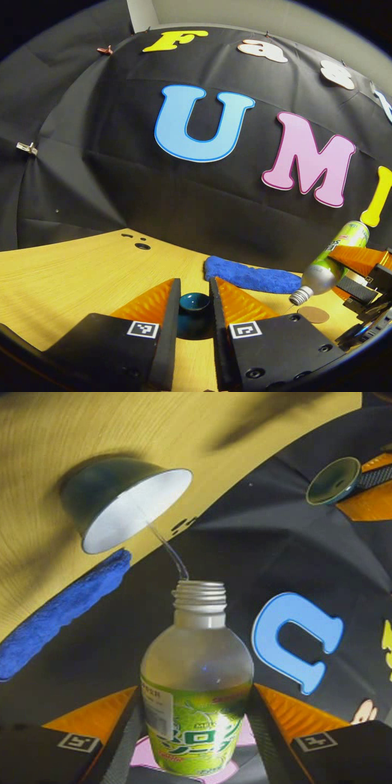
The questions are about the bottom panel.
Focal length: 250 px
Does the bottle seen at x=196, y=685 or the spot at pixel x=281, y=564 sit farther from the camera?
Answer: When the bottle seen at x=196, y=685 and the spot at pixel x=281, y=564 are compared by camera distance, the farther is the spot at pixel x=281, y=564.
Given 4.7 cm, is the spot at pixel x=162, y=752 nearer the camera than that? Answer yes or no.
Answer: no
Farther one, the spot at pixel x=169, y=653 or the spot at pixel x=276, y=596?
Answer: Checking the spot at pixel x=169, y=653 against the spot at pixel x=276, y=596, the farther from the camera turns out to be the spot at pixel x=276, y=596.
